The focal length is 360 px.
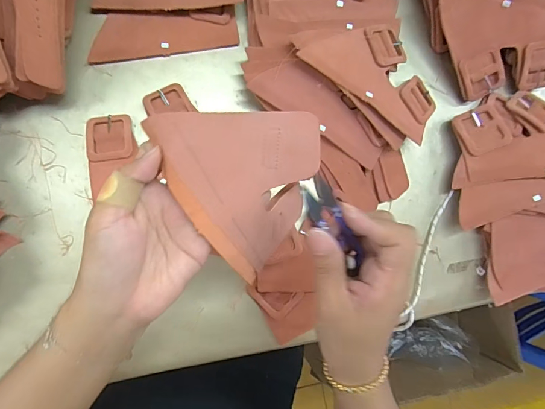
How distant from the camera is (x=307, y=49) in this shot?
1.210 ft

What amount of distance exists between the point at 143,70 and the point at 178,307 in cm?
25.9

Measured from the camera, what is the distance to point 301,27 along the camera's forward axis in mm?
382

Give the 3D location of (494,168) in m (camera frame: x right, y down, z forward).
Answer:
(0.237, -0.039, 0.417)

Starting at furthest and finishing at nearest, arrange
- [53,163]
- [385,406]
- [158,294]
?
[53,163]
[385,406]
[158,294]

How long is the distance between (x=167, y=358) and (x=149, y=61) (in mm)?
318

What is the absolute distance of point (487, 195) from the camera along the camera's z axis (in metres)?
0.419

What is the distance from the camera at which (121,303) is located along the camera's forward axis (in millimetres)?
219

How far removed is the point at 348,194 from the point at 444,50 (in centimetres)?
20.2

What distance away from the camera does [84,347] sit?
0.224 metres

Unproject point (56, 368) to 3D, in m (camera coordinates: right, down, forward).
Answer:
(-0.141, 0.107, 0.223)

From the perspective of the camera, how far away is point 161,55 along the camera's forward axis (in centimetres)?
38.7

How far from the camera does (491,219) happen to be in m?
0.421

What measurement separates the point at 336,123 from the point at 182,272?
0.785 ft

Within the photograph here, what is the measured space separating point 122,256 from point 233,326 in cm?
20.8

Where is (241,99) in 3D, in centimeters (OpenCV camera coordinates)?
(-3.6, -11.7, 40.1)

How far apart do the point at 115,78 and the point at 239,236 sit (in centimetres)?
24.8

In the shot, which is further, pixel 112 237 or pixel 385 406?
pixel 385 406

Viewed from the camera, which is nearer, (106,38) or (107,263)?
(107,263)

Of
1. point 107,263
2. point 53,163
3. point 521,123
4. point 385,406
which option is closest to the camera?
point 107,263

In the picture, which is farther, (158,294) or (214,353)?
(214,353)

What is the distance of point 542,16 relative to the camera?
43.4 cm

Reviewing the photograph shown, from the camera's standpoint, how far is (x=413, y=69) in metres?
0.446
